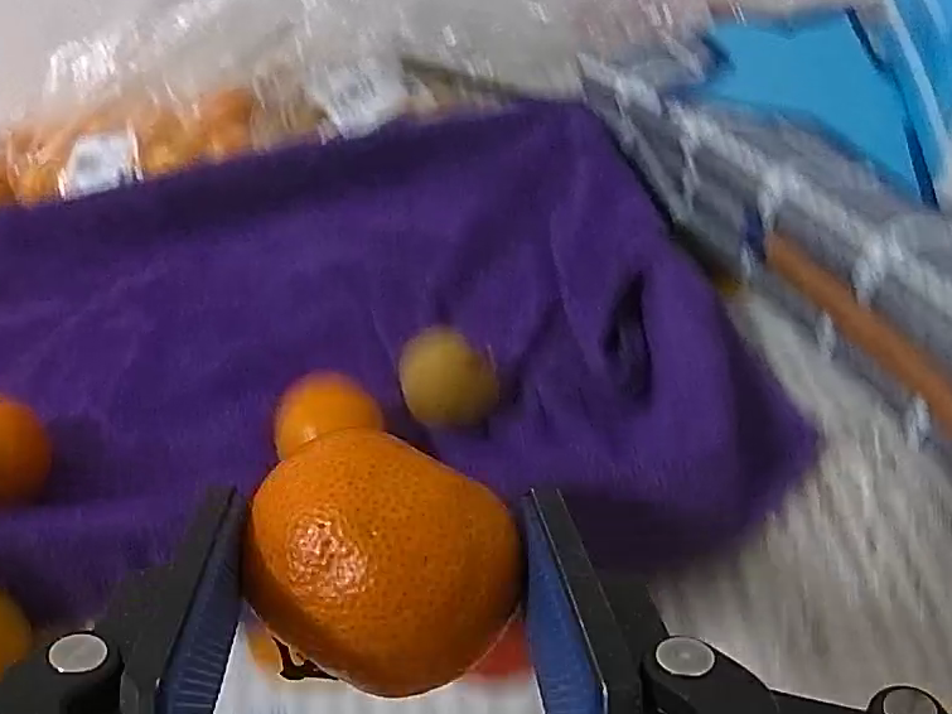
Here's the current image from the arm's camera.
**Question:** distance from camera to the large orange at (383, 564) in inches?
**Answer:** About 4 in

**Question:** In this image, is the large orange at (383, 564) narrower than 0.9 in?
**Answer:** No

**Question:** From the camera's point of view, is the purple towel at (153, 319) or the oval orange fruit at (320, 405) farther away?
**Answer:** The purple towel

